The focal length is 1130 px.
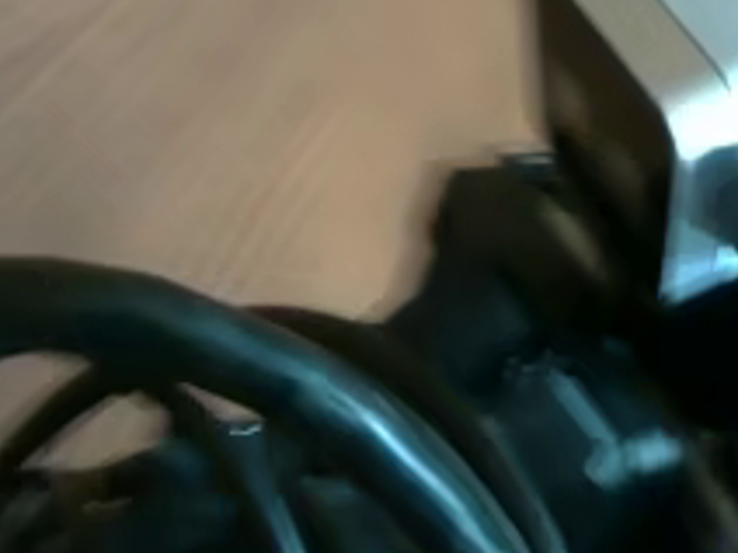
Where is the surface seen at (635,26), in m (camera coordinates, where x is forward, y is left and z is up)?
(0.150, -0.036, 0.033)

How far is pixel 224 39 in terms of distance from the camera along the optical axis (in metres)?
0.497

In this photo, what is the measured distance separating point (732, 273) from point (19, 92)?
0.920 feet

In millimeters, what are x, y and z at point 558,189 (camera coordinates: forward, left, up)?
(199, -34, 15)

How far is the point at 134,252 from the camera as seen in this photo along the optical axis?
42.3cm

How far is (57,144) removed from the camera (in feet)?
1.313

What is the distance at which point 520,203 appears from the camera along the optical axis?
0.201m

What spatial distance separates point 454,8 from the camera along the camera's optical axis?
0.730m

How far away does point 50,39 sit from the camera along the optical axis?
406 millimetres

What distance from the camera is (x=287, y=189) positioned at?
52.2cm

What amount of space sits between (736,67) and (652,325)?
0.176 feet

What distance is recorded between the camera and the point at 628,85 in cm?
15.0

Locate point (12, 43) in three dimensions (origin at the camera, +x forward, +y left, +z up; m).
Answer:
(0.392, 0.107, 0.071)

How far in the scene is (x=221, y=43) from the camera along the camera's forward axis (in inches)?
19.46
